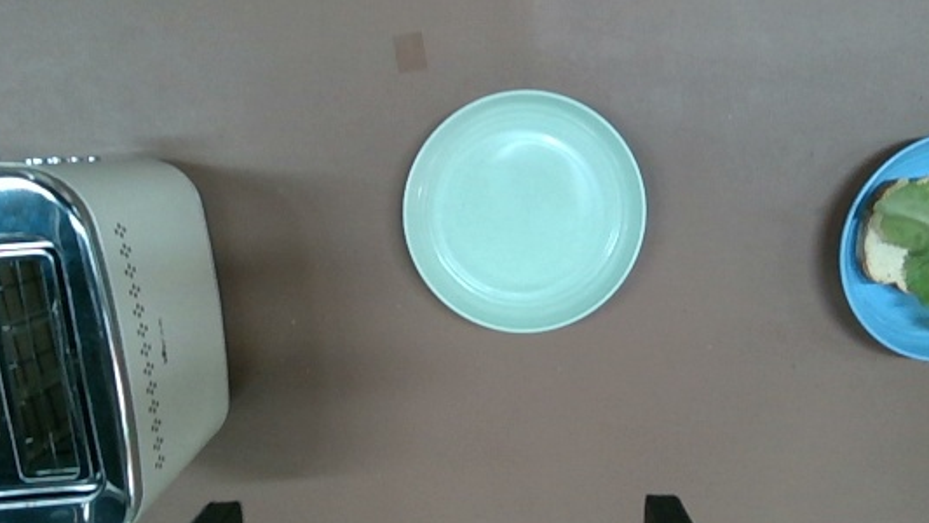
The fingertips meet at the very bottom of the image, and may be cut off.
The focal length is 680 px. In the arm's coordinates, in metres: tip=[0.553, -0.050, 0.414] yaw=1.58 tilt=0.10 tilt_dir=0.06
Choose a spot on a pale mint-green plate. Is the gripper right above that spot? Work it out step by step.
Pale mint-green plate: at (523, 213)
Going straight down, the gripper lands at: (477, 240)
Error right in the image ~ 0.039 m
Error up in the image ~ 0.023 m
Image right, in the arm's axes = (cos(yaw), sin(yaw)) = (cos(1.58), sin(1.58)) = (-0.009, 1.000)
Image up, in the arm's axes = (-sin(yaw), cos(yaw)) = (-1.000, -0.009)
Move = error right * image right + error up * image up = 0.039 * (-0.009, 1.000) + 0.023 * (-1.000, -0.009) = (-0.023, 0.039) m
New position = tip + move = (0.553, -0.050) + (-0.023, 0.039) = (0.530, -0.011) m
Length of the move = sqrt((-0.023)**2 + 0.039**2) = 0.045 m
Lined up (within 0.02 m)? 0.045 >= 0.02, so no
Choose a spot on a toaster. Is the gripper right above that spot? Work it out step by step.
Toaster: at (74, 262)
Going straight down, the gripper lands at: (477, 240)
Error right in the image ~ -0.234 m
Error up in the image ~ 0.020 m (as if seen from straight overhead; perspective puts the point's pixel below the landing spot)
Image right, in the arm's axes = (cos(yaw), sin(yaw)) = (cos(1.58), sin(1.58)) = (-0.009, 1.000)
Image up, in the arm's axes = (-sin(yaw), cos(yaw)) = (-1.000, -0.009)
Move = error right * image right + error up * image up = -0.234 * (-0.009, 1.000) + 0.020 * (-1.000, -0.009) = (-0.018, -0.234) m
New position = tip + move = (0.553, -0.050) + (-0.018, -0.234) = (0.535, -0.284) m
Length of the move = sqrt((-0.018)**2 + (-0.234)**2) = 0.235 m
Lined up (within 0.02 m)? 0.235 >= 0.02, so no
